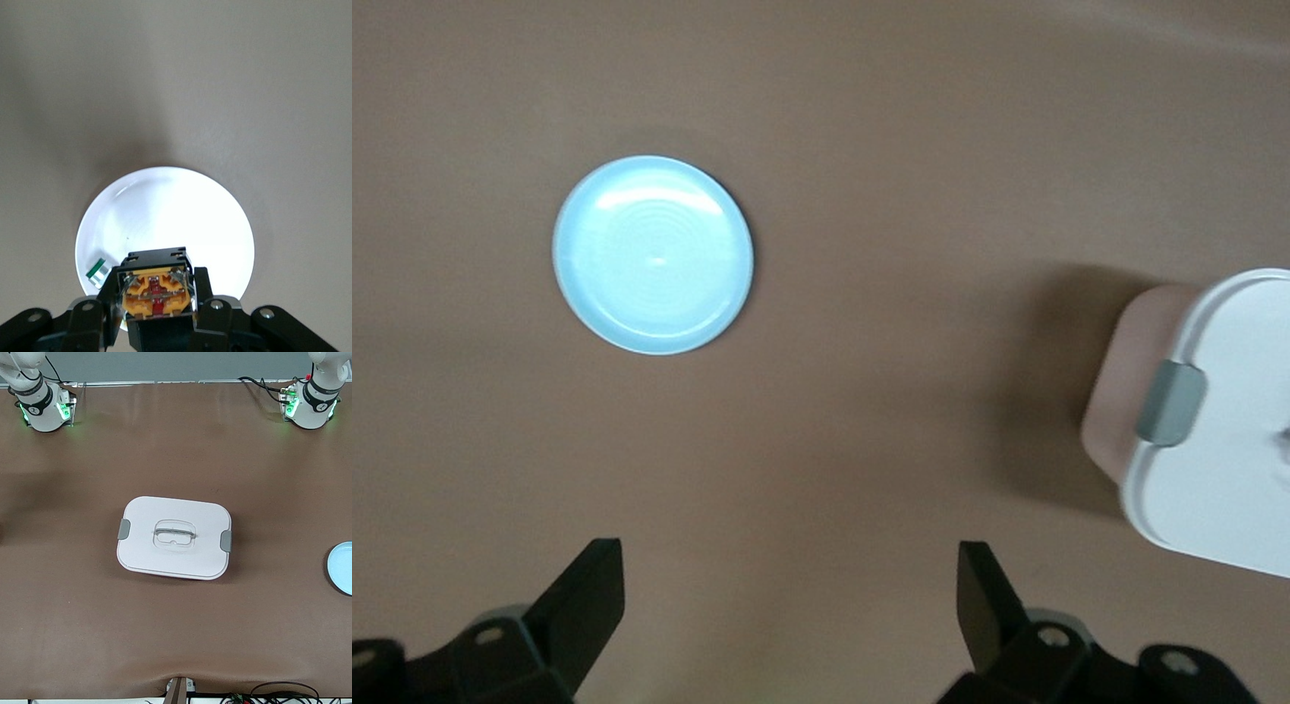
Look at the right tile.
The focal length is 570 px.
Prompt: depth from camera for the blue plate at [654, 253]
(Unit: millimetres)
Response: The depth of the blue plate at [654, 253] is 547 millimetres.

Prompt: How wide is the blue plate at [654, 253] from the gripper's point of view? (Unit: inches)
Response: The breadth of the blue plate at [654, 253] is about 7.4 inches.

